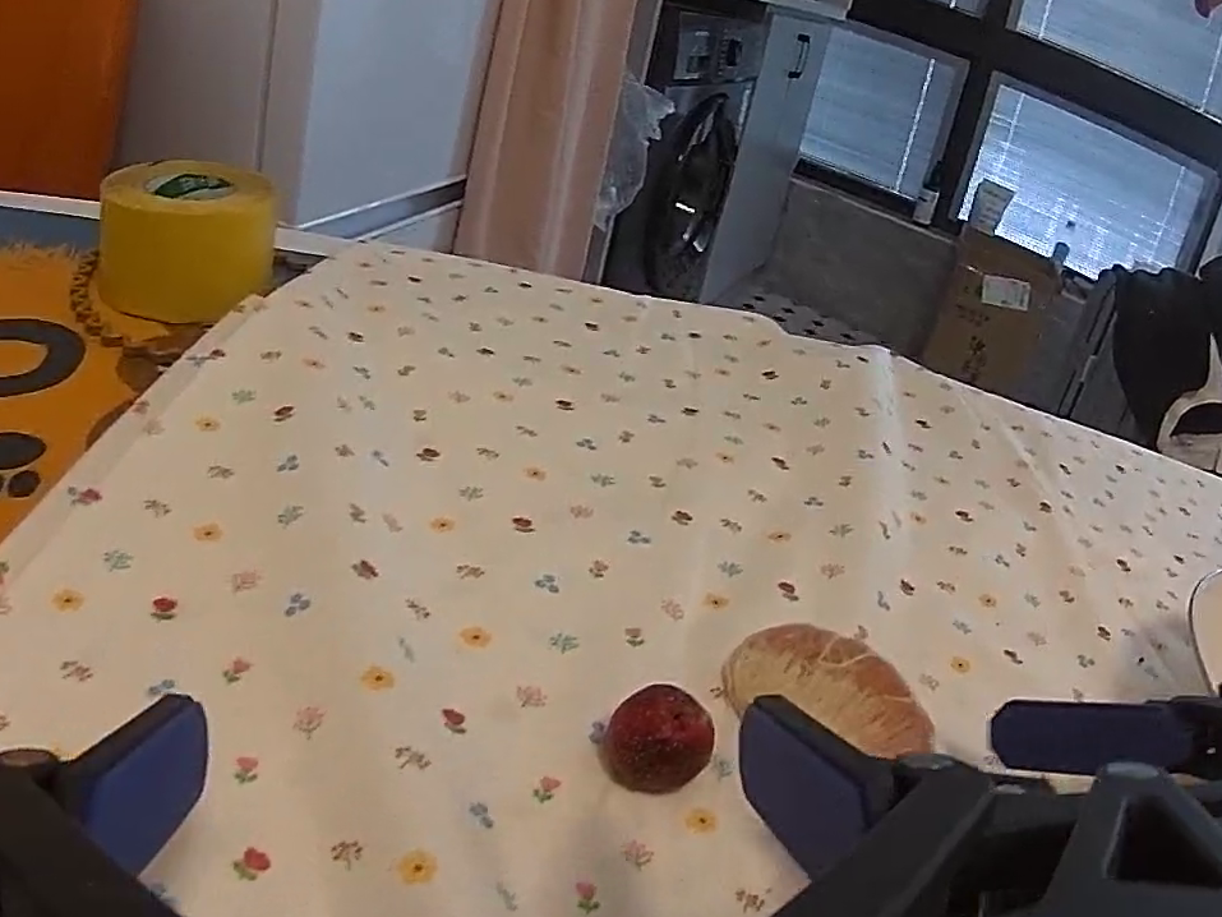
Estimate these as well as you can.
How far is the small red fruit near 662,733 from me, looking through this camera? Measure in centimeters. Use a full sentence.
From the lens, the small red fruit near 662,733 is about 21.2 cm away.

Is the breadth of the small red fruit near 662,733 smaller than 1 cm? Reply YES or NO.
NO

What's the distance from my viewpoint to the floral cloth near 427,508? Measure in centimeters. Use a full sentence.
From the viewpoint of this photo, the floral cloth near 427,508 is 29.7 cm away.

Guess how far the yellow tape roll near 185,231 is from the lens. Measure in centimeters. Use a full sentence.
The camera sees the yellow tape roll near 185,231 at a depth of 36.5 cm.

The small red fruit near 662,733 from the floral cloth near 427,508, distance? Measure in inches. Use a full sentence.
From the small red fruit near 662,733 to the floral cloth near 427,508 it is 4.5 in.

